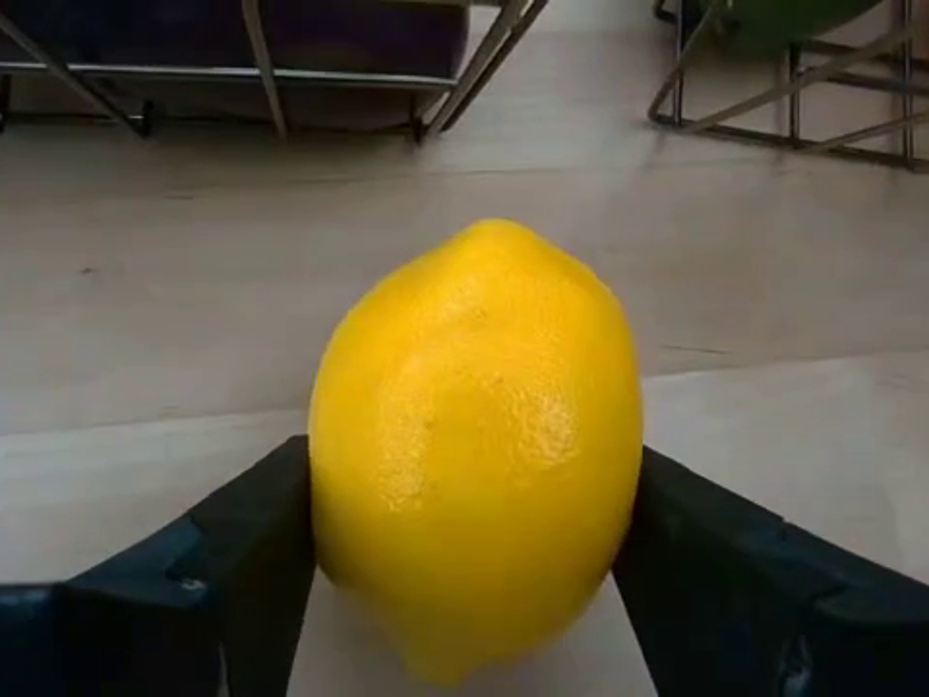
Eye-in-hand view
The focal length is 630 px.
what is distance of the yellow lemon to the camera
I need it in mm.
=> 79 millimetres
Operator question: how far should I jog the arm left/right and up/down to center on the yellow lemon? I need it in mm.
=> right by 2 millimetres, then up by 23 millimetres
